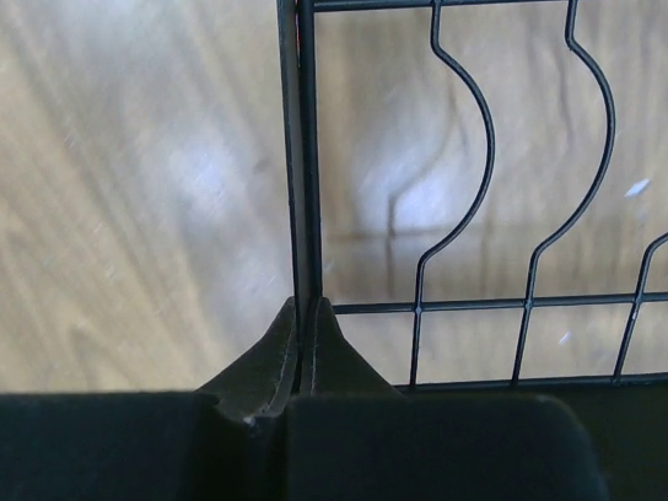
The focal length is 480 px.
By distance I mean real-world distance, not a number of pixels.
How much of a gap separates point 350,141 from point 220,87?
45 millimetres

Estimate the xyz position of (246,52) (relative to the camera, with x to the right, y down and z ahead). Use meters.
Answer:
(-0.027, -0.061, 0.148)

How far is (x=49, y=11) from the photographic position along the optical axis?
14.1 centimetres

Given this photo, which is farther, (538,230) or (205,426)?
(538,230)

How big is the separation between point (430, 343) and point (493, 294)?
0.032 meters

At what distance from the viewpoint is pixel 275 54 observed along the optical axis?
148 mm

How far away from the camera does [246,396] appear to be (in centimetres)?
7.5

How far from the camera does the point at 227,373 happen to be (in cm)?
8.8

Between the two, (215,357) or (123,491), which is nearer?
(123,491)

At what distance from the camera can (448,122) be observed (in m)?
0.159

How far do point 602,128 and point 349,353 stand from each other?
0.405ft

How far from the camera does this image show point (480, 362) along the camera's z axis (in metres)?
0.204

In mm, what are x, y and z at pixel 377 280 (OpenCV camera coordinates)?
(17, 11, 185)

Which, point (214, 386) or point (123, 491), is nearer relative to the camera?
point (123, 491)

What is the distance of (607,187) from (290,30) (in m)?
0.121

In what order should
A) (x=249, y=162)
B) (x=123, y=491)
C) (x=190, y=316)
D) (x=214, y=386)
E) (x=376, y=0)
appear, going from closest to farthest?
1. (x=123, y=491)
2. (x=214, y=386)
3. (x=376, y=0)
4. (x=249, y=162)
5. (x=190, y=316)

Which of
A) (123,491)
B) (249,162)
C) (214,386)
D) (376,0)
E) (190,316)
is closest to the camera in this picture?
(123,491)

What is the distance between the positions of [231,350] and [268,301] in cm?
2.9

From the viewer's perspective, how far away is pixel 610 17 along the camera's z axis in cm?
14.5

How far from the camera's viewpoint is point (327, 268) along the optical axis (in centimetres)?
18.2

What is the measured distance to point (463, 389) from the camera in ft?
0.676

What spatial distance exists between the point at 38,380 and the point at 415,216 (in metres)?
0.174

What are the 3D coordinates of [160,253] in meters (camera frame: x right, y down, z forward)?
(-0.065, 0.001, 0.179)
